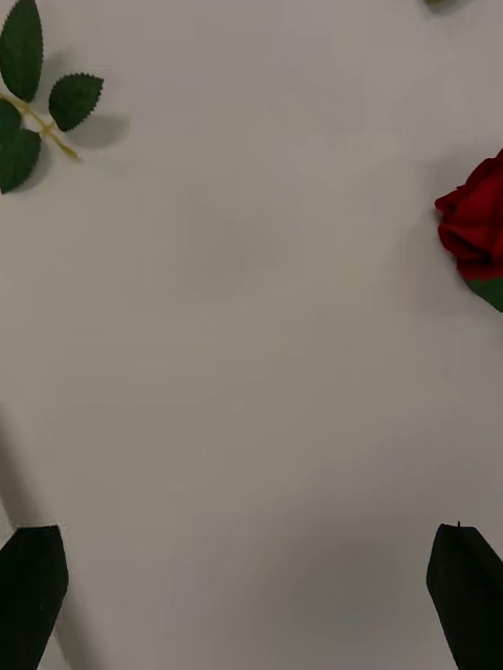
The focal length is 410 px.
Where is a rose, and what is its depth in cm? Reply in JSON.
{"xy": [472, 222], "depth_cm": 27.2}
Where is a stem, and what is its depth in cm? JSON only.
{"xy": [44, 129], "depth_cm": 28.2}
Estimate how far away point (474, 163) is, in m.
0.325
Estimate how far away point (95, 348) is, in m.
0.277
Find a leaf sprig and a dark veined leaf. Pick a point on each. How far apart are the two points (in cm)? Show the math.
Leaf sprig: at (21, 43), depth ≈ 25.5 cm
Dark veined leaf: at (68, 101), depth ≈ 26.3 cm
Offset in the image plane ≈ 4.1 cm
Depth offset = 26.3 - 25.5 = 0.8 cm
Distance = √(offset in the image plane² + depth offset²) = √(4.1² + 0.8²) = 4.2 cm
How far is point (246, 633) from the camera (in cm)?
27.4
